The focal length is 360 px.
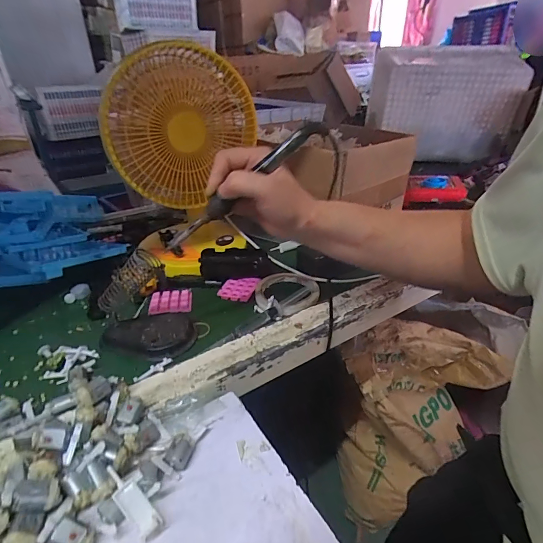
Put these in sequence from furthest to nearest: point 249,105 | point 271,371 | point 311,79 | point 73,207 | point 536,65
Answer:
point 311,79 > point 536,65 > point 73,207 > point 249,105 > point 271,371

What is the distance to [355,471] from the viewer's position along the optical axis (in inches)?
35.09

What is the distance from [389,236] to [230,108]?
0.308m

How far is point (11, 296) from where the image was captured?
21.15 inches

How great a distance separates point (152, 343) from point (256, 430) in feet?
0.555

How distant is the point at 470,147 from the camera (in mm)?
1157

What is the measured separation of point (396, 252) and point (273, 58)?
1.793 m

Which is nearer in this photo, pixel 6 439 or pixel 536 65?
pixel 6 439

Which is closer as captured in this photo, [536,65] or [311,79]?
[536,65]

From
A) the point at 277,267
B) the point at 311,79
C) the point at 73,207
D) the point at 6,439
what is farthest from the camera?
the point at 311,79

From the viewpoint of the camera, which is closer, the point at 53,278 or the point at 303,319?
the point at 303,319

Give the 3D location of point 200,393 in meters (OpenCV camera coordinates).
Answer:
(-0.074, 0.127, 0.372)

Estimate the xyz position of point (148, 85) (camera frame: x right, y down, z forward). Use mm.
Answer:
(-158, -240, 459)

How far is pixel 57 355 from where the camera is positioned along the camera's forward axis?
0.416 m

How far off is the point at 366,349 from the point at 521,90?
3.142ft

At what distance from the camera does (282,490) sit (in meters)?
0.296

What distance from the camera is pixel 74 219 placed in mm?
735

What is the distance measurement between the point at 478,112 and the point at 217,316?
1.096 metres

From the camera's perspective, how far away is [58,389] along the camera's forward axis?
39.1 cm

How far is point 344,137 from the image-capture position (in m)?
0.792

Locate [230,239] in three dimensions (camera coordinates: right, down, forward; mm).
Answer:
(-75, -59, 650)

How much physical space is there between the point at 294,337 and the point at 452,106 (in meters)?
1.038

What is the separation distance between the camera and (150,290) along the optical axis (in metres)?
0.526
